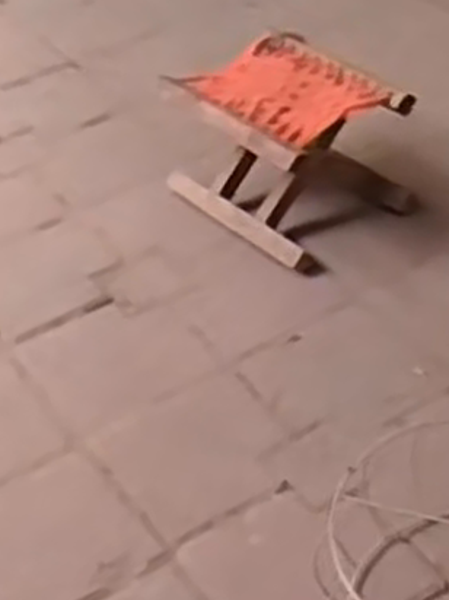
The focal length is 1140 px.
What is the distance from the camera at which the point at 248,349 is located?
4.706 ft

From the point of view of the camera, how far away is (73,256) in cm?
161.5

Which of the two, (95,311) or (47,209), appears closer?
(95,311)

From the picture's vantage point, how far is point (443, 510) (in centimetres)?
117.4

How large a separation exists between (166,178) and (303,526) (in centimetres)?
70.8

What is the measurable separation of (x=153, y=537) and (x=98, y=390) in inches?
10.08

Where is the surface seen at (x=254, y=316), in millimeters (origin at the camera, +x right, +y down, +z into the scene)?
(39, 21, 1476)

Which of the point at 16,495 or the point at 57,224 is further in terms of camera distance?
the point at 57,224

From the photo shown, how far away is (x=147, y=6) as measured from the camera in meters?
2.324

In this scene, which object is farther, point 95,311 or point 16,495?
point 95,311

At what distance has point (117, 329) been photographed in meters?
1.491

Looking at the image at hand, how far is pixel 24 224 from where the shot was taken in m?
1.691

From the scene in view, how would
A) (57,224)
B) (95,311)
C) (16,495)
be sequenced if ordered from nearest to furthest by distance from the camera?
(16,495) → (95,311) → (57,224)

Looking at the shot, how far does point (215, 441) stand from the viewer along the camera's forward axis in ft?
4.269

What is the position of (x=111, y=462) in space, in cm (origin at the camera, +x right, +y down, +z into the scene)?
(-12.8, 18.5, 129.9)

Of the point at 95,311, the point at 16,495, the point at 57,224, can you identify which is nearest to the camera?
the point at 16,495

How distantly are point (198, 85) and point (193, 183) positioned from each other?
0.574ft

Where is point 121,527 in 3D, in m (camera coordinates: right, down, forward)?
(-0.110, 0.244, 1.216)

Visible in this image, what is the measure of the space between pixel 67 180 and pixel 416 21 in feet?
2.289

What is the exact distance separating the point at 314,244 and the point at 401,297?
156 mm

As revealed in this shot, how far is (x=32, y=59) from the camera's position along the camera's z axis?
2190 mm

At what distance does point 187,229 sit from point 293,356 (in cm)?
30.4

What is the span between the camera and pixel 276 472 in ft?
4.115
